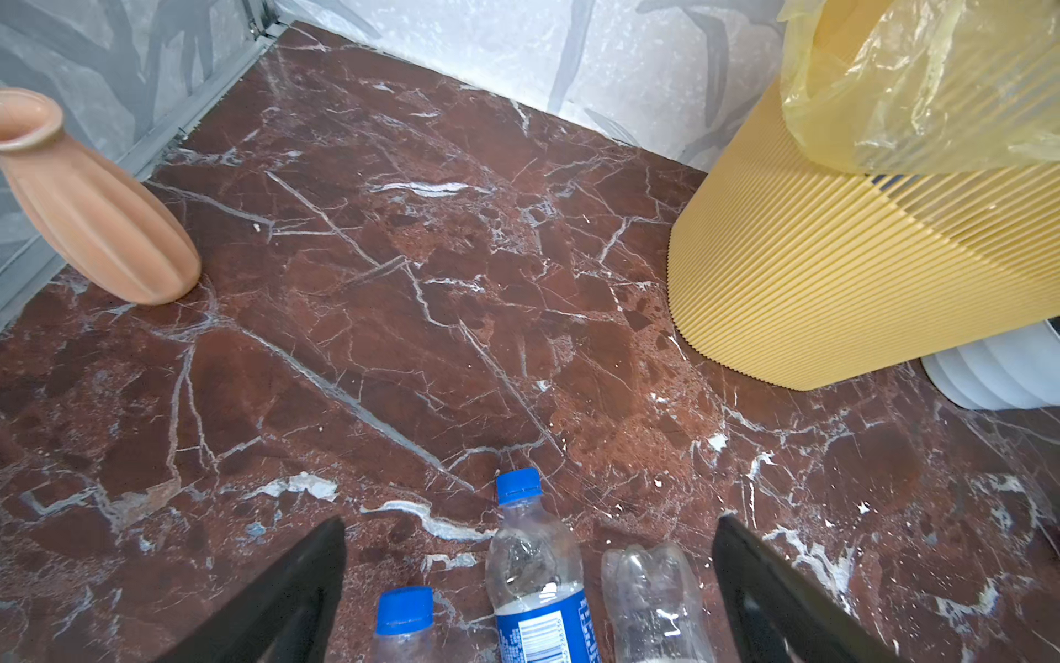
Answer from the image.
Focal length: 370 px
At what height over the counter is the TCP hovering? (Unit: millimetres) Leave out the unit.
193
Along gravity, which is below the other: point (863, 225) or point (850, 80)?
point (863, 225)
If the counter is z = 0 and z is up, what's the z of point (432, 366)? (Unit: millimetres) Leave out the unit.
0
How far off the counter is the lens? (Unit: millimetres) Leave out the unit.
297
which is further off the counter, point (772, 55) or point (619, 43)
point (772, 55)
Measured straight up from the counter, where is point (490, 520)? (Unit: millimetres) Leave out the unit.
0
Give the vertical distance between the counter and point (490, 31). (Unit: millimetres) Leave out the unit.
47
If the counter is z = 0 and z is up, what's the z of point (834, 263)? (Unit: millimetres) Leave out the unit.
154
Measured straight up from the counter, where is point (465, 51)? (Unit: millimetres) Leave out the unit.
16
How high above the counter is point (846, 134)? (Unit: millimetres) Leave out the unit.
213
